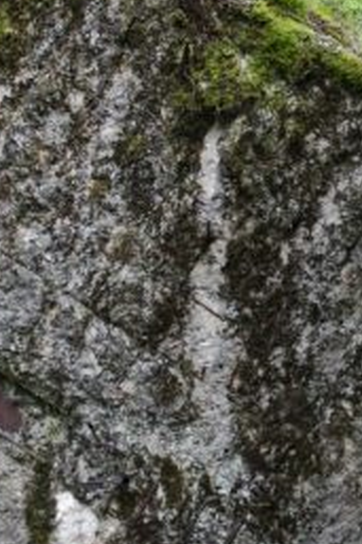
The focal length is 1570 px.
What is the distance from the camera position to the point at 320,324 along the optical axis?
502cm

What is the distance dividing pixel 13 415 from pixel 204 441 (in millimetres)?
605

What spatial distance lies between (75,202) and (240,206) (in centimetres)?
53

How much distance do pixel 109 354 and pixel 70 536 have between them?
1.90ft

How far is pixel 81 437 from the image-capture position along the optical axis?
192 inches

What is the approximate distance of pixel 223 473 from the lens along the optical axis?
4930 millimetres

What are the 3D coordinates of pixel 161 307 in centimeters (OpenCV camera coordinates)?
(-6, 11, 497)

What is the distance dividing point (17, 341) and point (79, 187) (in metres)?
0.53

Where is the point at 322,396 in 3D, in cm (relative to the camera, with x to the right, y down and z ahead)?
(45, 40, 500)

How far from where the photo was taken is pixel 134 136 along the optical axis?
16.5ft

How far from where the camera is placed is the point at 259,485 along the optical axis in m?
4.93

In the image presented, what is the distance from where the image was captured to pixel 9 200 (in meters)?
4.92

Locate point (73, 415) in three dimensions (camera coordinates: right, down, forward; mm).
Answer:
(-337, 449, 4884)

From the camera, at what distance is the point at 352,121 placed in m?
5.10

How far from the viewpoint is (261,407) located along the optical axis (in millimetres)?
4967

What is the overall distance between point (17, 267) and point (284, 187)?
89 cm

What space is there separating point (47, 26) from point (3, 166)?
464mm

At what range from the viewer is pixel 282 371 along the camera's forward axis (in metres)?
4.99
